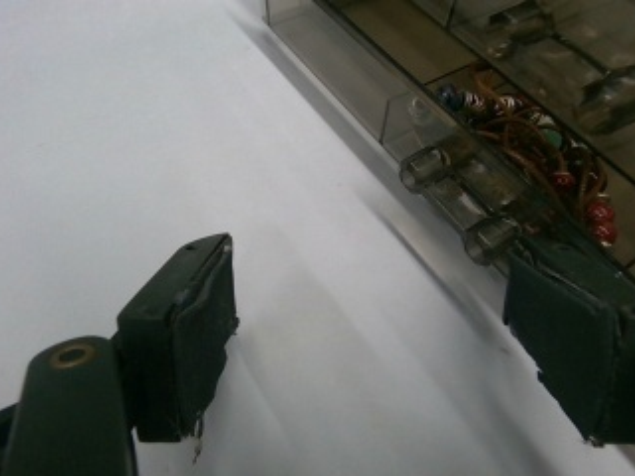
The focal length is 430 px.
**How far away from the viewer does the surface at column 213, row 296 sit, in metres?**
0.079 metres

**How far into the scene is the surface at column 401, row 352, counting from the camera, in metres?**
0.109 metres

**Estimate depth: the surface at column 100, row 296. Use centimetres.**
11.8 centimetres

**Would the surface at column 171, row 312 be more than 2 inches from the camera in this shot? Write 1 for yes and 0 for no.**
1

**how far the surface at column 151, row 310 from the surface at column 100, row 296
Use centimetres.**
6.2 centimetres

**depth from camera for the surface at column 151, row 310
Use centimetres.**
6.6 centimetres

